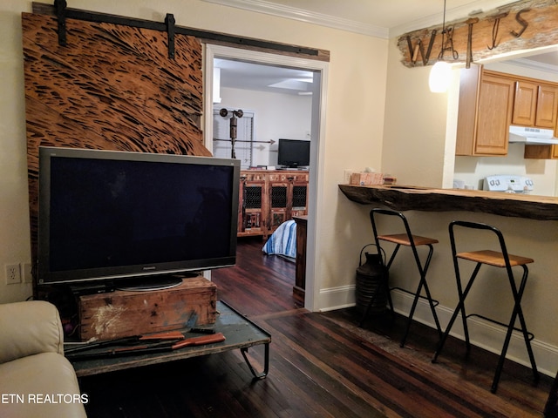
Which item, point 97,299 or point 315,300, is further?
point 315,300

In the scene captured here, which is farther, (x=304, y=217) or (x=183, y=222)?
(x=304, y=217)

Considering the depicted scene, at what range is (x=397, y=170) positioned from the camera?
3689mm

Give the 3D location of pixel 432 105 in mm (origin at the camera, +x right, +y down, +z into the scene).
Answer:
(1193, -801, 3373)

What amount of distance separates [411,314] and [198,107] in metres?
2.03

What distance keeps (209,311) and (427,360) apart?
4.67 feet

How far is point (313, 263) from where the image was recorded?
361 centimetres

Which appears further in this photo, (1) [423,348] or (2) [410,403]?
(1) [423,348]

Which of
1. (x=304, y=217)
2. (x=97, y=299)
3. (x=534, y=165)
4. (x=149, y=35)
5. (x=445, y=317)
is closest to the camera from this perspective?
(x=97, y=299)

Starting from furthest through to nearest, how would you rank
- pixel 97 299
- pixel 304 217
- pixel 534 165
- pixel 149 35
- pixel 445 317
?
pixel 534 165
pixel 304 217
pixel 445 317
pixel 149 35
pixel 97 299

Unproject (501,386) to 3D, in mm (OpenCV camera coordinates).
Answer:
(1273, 1014, 2484)

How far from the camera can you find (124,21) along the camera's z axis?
2.67 meters

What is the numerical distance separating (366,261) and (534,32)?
199 centimetres

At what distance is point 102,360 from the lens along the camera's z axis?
210 cm

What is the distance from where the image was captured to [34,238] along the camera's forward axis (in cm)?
255

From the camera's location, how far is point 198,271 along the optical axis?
2703 mm

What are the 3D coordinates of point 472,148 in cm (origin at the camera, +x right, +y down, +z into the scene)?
(164, -51, 367)

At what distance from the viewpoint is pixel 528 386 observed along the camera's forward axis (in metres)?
2.49

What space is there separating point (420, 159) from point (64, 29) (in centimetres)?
265

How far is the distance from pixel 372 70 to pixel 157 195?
7.26ft

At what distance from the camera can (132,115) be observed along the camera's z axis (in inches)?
107

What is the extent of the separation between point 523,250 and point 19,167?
10.2 feet

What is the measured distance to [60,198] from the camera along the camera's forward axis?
7.20 ft
